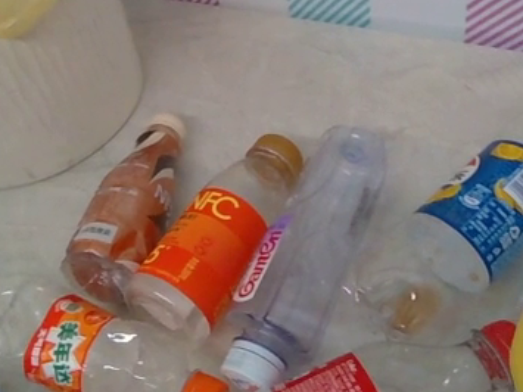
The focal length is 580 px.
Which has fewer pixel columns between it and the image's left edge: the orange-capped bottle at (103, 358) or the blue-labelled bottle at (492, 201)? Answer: the orange-capped bottle
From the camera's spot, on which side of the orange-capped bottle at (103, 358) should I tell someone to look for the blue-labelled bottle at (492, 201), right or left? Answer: right
